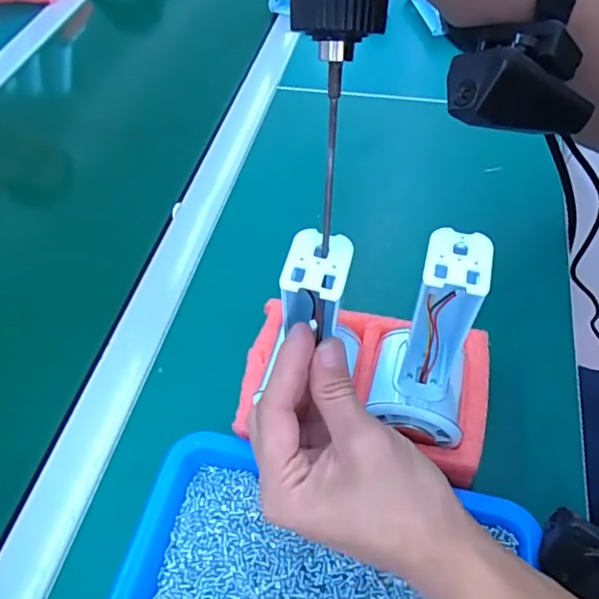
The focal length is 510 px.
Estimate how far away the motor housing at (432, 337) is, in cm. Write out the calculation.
Opposite edges: (452, 228), (410, 437)
True span ≈ 10.8 cm
Apparent span = √((452 - 410)² + (437 - 228)²) = 213 px
Distance from the camera = focal length · true span / apparent span = 510 · 10.8 / 213 = 25.9 cm
